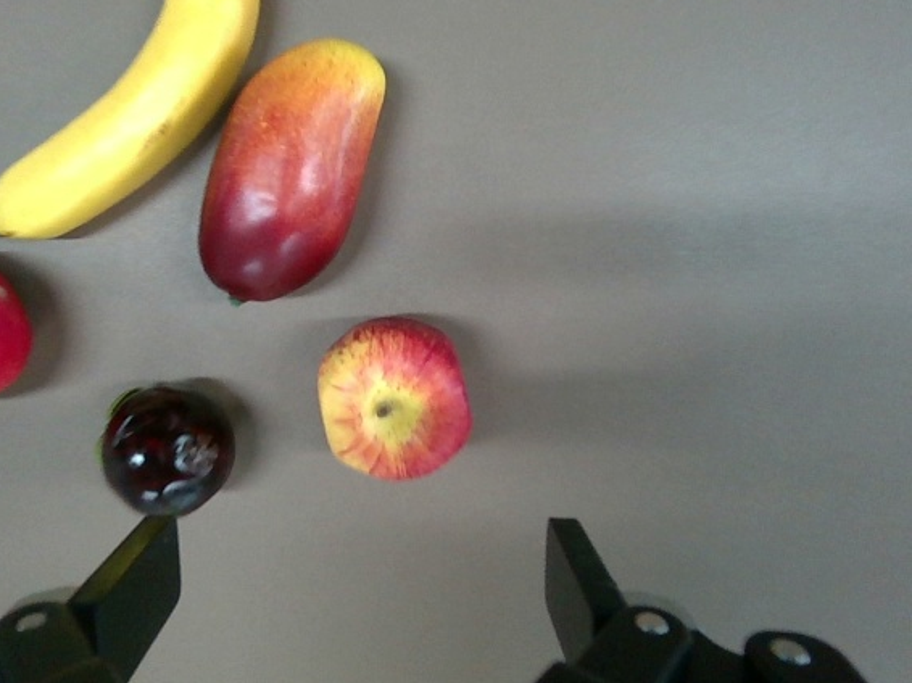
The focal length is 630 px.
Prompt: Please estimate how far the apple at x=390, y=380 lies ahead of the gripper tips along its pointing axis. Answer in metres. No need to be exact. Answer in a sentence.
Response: The gripper's remaining advance to be level with the apple at x=390, y=380 is 0.10 metres.

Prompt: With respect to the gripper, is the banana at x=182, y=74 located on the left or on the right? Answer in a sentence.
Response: To bring the tool in line with the banana at x=182, y=74, nudge it left.

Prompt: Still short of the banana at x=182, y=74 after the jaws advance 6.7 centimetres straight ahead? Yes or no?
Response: Yes

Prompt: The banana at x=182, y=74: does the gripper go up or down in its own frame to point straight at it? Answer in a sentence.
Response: In the end effector's frame, pointing straight at the banana at x=182, y=74 requires the gripper to move up.

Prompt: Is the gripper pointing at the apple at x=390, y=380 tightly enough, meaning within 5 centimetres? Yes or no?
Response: Yes

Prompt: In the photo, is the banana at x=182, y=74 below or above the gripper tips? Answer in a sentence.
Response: The banana at x=182, y=74 appears above the gripper tips in the photo.

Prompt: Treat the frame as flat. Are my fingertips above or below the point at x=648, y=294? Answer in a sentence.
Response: The fingertips appear below the point at x=648, y=294 in the frame.

